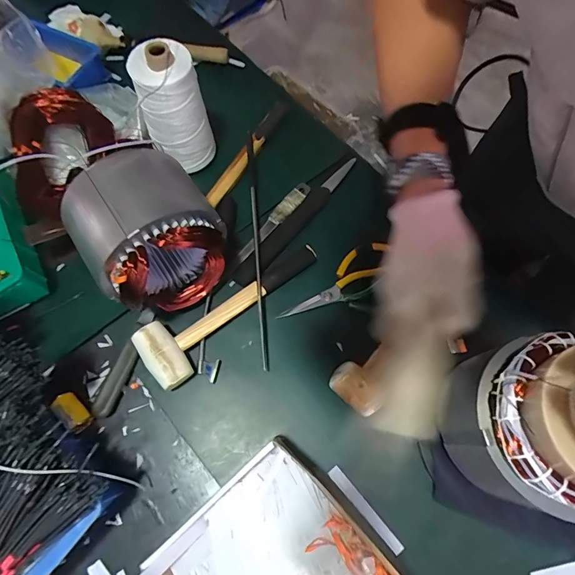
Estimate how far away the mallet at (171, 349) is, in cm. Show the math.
Edges: (146, 368), (309, 245)
True span across the line of sight: about 26.5 cm
Apparent span = sqrt((309 - 146)^2 + (368 - 245)^2) = 204 px
Focal length: about 380 px
Depth = focal length * true span / apparent span = 380 * 26.5 / 204 = 49.4 cm
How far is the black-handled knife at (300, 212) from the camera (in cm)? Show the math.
Edges: (348, 155), (232, 286)
True span across the line of sight: about 25.7 cm
Apparent span = sqrt((348 - 232)^2 + (286 - 155)^2) = 175 px
Depth = focal length * true span / apparent span = 380 * 25.7 / 175 = 55.8 cm
